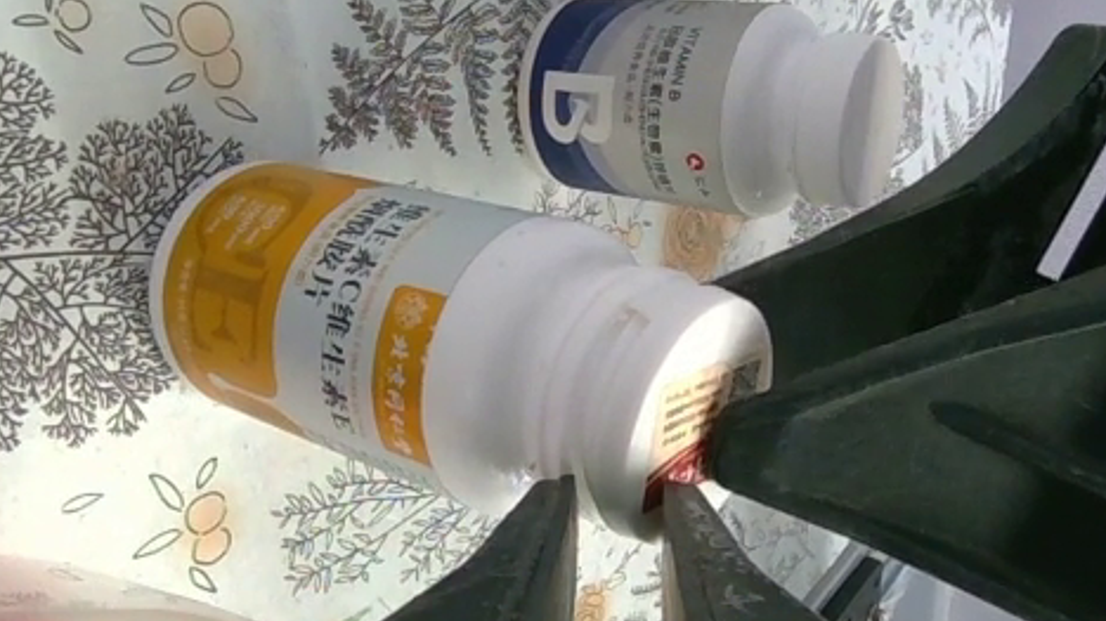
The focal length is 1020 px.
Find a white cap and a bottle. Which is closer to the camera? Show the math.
White cap: pixel (847, 62), depth ≈ 22.1 cm
Bottle: pixel (424, 327), depth ≈ 15.0 cm
Depths: 15.0 < 22.1
Closer to the camera: bottle
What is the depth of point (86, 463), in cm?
18.6
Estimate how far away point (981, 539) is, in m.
0.163
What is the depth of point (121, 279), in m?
0.184
